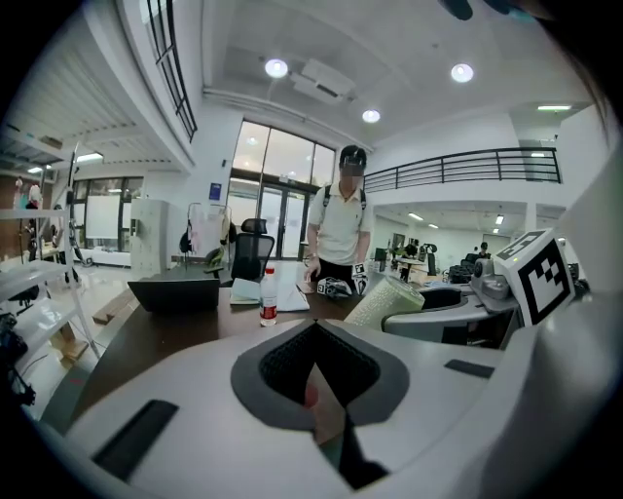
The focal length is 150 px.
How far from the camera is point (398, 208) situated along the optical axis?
14.754ft

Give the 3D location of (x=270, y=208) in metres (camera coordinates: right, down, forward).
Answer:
(-1.309, -1.145, 4.187)

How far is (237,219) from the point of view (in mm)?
3728

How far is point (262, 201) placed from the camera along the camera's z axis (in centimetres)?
403.9

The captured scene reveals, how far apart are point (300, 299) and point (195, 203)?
3.485m

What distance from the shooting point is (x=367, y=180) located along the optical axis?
5088 mm

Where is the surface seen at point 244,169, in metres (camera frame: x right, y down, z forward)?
(-1.917, -2.143, 3.571)

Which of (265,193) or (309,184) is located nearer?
(265,193)

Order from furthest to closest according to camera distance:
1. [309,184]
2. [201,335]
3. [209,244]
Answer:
[309,184] → [209,244] → [201,335]

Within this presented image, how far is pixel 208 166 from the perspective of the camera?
2919 millimetres

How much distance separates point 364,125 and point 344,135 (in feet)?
2.692

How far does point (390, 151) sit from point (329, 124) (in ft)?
7.409

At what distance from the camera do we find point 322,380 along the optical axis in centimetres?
30.0

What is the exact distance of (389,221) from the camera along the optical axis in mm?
5661

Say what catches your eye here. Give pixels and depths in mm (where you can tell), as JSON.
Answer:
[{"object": "black metal railing", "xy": [467, 167]}, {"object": "black office chair", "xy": [247, 258], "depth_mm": 1517}, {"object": "open black laptop", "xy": [172, 293]}]

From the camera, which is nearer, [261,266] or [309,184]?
[261,266]

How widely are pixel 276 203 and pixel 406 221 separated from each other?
486.1 cm

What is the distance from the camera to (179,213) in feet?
9.003
